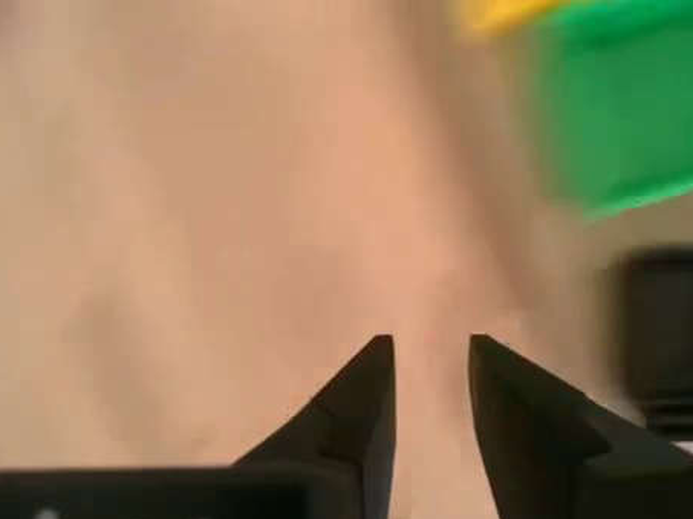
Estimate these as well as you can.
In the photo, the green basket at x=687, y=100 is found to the right of the gripper.
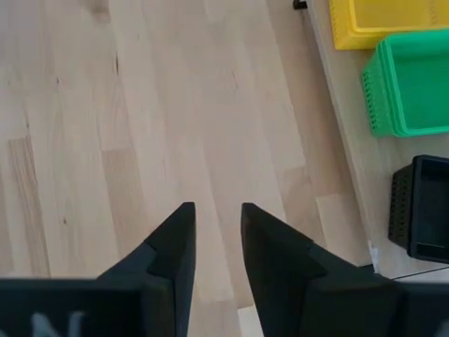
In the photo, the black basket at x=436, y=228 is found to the right of the gripper.
